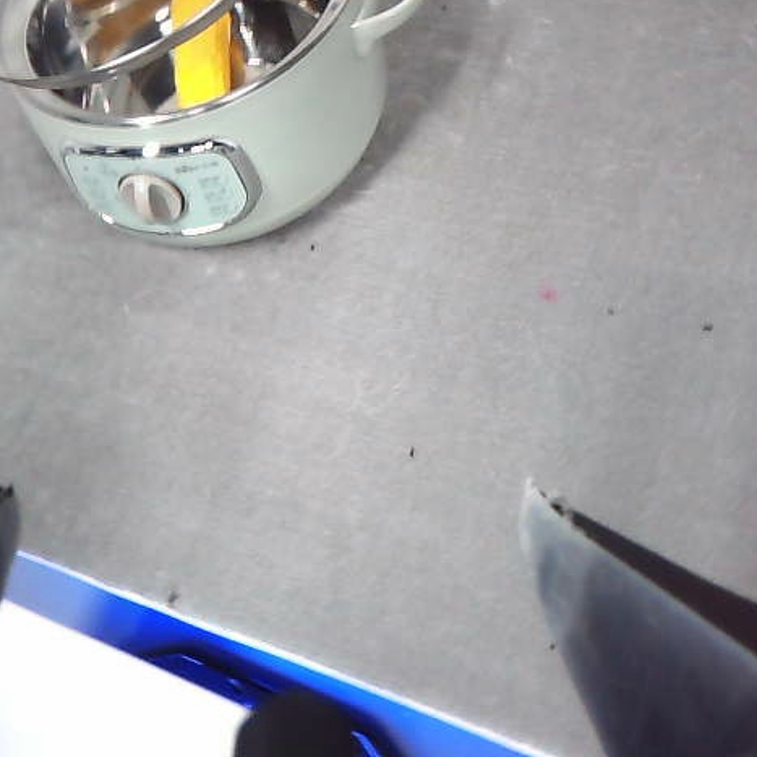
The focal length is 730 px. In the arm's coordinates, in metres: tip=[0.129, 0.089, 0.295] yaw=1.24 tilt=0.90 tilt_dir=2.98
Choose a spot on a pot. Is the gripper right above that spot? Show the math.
Pot: pixel (289, 141)
Going straight down, the gripper lands at: (391, 680)
Offset right in the image: about -0.035 m
Offset up in the image: about 0.288 m
Image right, in the arm's axes = (cos(yaw), sin(yaw)) = (cos(1.24), sin(1.24)) = (0.325, 0.946)
Image up, in the arm's axes = (-sin(yaw), cos(yaw)) = (-0.946, 0.325)
Move = offset right * image right + offset up * image up = -0.035 * (0.325, 0.946) + 0.288 * (-0.946, 0.325) = (-0.284, 0.060) m
Target = tip + move = (0.129, 0.089) + (-0.284, 0.060) = (-0.155, 0.149) m
Length of the move = sqrt((-0.284)^2 + 0.060^2) = 0.290 m
Lined up (within 0.02 m)? 0.290 >= 0.02, so no
